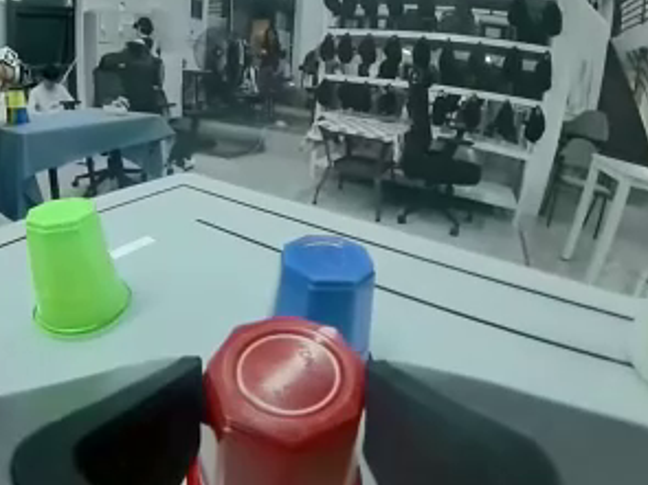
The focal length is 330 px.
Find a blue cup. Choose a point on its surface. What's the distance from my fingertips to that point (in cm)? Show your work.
Where the fingertips would meet: pixel (264, 357), depth ≈ 10.7 cm
Blue cup: pixel (326, 290), depth ≈ 14.4 cm
Ahead = object depth − fingertip depth = 14.4 − 10.7 = 3.7 cm
Right of the fingertips ≈ 2.5 cm
Down from the fingertips ≈ -1.3 cm
Straight-line distance = √(ahead² + right² + down²) = √(3.7² + 2.5² + (-1.3)²) = 4.7 cm
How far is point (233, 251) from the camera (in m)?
0.31
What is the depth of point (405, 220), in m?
2.40
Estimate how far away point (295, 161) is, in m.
3.89
